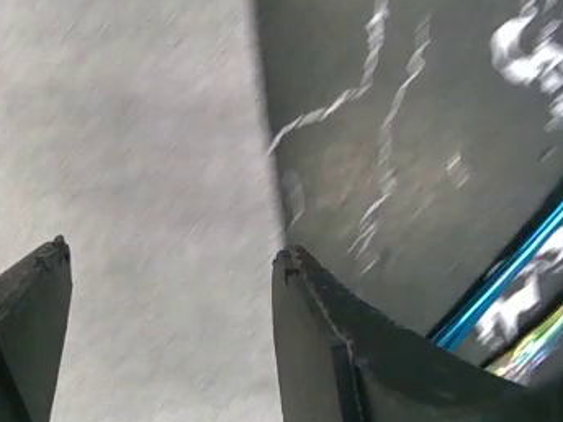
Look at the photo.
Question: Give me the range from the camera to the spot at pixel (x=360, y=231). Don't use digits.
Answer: Twenty-one centimetres

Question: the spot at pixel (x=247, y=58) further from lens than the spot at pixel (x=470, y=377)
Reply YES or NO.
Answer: YES

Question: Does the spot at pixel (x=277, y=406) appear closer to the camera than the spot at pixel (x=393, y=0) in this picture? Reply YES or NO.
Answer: NO

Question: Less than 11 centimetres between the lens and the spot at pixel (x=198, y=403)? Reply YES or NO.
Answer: NO

